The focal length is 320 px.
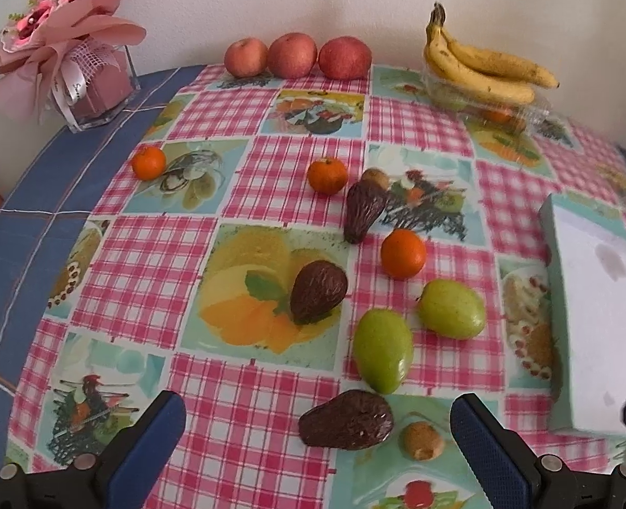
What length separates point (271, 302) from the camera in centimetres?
23.4

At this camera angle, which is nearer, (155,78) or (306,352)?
(306,352)

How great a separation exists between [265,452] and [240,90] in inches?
17.82

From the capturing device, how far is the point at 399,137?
0.338 meters

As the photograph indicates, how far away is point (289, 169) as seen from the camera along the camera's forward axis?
317 mm

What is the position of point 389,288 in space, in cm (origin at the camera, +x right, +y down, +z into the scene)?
(5.9, 2.5, 23.8)

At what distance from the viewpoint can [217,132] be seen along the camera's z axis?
36.0cm

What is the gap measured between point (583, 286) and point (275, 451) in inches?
12.33

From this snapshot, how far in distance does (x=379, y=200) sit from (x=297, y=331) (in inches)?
4.82

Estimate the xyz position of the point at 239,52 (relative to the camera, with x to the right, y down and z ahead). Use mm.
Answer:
(-113, -321, 419)

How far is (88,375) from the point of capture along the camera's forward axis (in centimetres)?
20.0

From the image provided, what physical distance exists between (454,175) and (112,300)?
35.5 cm

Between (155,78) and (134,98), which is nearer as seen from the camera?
(134,98)

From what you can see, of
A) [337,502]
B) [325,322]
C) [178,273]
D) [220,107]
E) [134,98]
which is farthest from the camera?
[134,98]

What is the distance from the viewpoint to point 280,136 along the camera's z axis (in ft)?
1.134

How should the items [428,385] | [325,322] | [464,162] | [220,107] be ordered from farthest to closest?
1. [220,107]
2. [464,162]
3. [325,322]
4. [428,385]

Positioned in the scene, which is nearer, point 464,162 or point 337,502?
point 337,502

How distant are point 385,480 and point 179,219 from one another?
276 mm

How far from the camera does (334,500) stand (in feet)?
0.499

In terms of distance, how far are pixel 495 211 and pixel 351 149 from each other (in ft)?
0.534

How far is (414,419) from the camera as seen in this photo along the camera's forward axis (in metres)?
0.182

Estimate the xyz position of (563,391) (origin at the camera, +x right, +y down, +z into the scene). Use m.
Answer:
(0.181, 0.090, 0.159)

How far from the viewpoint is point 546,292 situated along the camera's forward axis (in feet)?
0.756
